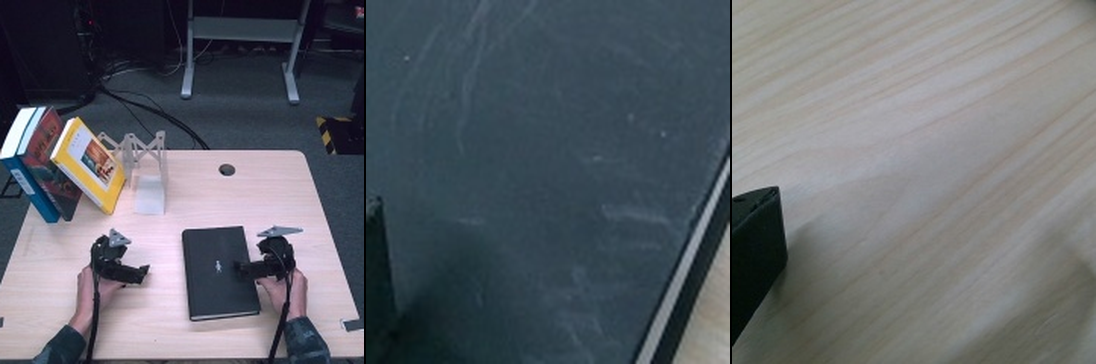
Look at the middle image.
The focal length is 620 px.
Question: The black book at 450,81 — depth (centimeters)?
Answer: 11.5 centimeters

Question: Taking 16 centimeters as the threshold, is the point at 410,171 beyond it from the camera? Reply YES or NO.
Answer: NO

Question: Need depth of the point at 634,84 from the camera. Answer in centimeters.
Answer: 10.2 centimeters

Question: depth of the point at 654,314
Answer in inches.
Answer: 3.4 inches

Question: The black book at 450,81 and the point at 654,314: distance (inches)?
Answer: 2.2 inches

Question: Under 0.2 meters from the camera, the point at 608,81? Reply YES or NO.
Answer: YES

